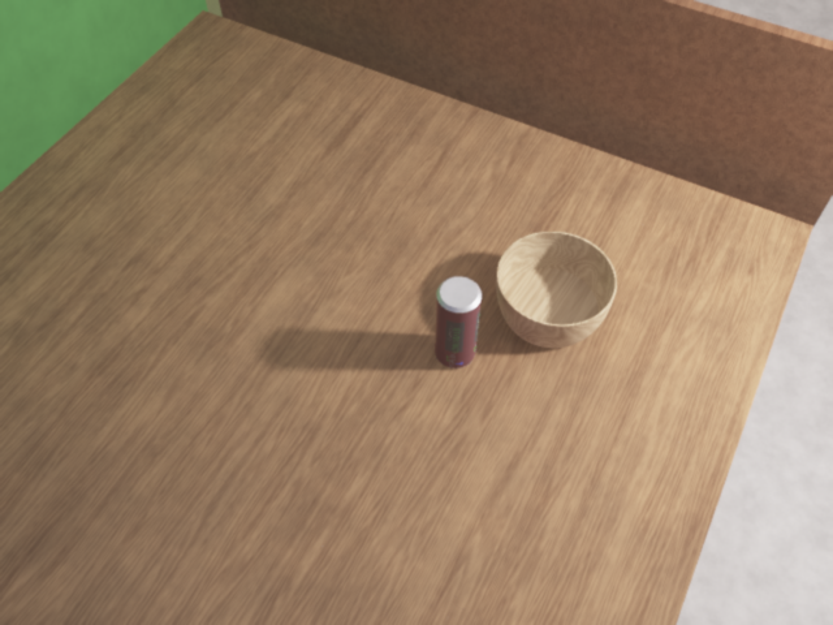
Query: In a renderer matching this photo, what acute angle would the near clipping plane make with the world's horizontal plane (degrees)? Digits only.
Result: 35
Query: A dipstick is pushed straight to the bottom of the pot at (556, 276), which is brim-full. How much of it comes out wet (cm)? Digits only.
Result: 6
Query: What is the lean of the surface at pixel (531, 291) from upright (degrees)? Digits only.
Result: 90
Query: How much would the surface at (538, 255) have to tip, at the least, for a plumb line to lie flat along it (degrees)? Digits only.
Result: 12
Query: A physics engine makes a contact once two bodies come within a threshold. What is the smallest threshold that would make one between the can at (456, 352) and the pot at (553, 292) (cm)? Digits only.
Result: 5
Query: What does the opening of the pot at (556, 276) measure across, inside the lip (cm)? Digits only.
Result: 15
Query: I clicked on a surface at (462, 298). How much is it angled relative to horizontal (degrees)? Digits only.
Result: 0
